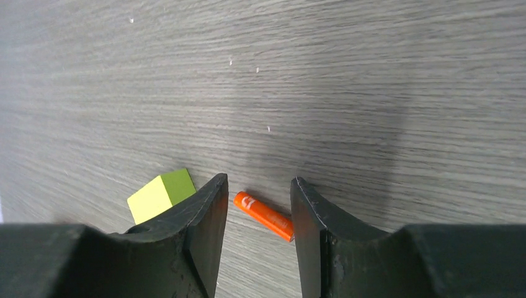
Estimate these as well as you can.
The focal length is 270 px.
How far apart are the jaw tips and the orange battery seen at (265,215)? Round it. 2 cm
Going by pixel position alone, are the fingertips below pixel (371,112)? yes
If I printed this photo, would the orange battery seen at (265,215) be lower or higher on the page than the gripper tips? lower
